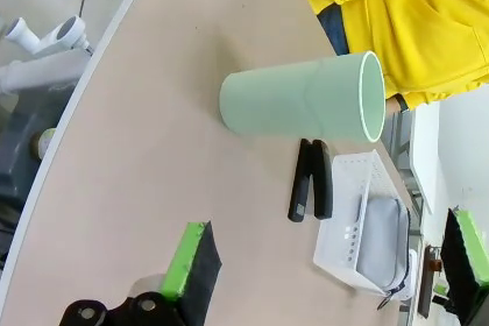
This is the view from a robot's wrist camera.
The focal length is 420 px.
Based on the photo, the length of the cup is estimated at 6.9 inches.
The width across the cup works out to 2.9 inches.
